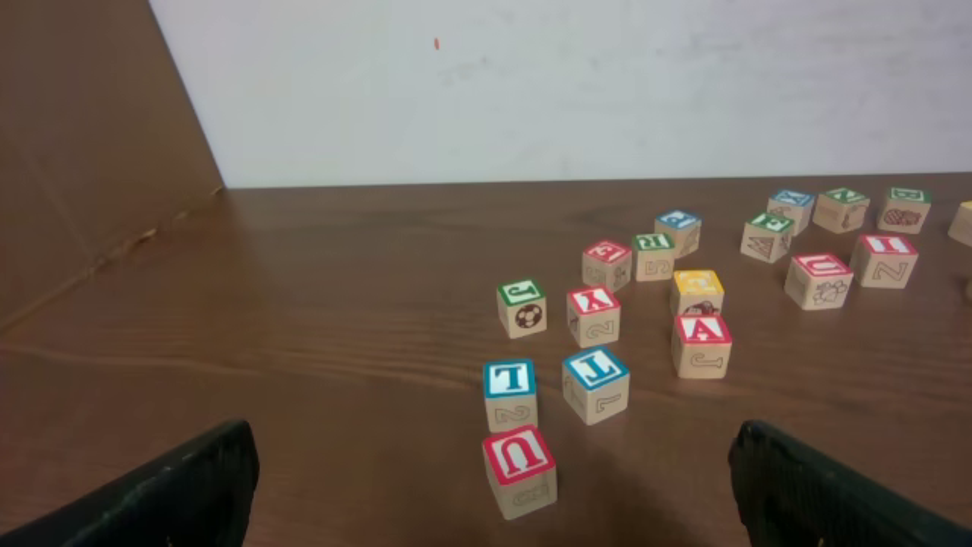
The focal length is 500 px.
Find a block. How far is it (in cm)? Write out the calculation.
Position in the image: (521, 465)
Endpoints: (506, 432), (536, 510)
Size in pixels = sqrt((536 - 506)**2 + (510 - 432)**2) = 84 px
Actual size ~ 4.2 cm
Depth = focal length * actual size / size in pixels = 500 * 4.2 / 84 = 25.0 cm
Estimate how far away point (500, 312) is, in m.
0.378
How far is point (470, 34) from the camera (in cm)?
54.7
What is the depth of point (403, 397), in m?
0.334
